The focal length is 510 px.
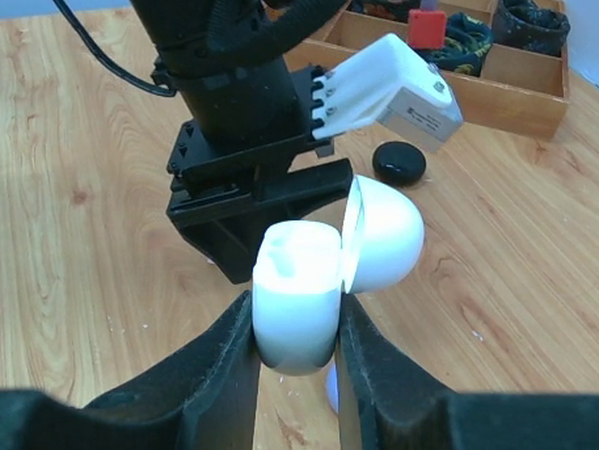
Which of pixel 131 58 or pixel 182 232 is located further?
pixel 131 58

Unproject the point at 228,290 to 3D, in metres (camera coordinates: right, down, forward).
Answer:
(-0.051, 0.047, 0.371)

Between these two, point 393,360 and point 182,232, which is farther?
point 182,232

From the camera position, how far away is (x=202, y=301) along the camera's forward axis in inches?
14.30

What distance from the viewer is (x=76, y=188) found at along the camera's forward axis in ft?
1.426

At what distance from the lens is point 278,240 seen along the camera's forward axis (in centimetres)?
12.1

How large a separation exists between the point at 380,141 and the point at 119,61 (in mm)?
306

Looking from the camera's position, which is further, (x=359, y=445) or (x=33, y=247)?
(x=33, y=247)

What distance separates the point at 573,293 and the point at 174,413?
1.301ft

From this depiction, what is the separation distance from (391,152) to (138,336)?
0.265 metres

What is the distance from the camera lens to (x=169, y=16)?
0.221 meters

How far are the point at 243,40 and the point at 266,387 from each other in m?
0.206

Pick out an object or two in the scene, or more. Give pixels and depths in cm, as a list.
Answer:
- white charging case (296,291): 10.8 cm
- wooden tray (522,91): 49.7 cm
- black round case (401,162): 45.4 cm

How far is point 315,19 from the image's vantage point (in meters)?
0.204

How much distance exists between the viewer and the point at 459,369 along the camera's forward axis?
336mm

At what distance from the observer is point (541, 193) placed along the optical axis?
466 mm

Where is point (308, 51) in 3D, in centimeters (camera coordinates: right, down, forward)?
(1.0, -18.2, 54.2)

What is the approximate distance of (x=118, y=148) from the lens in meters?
0.474
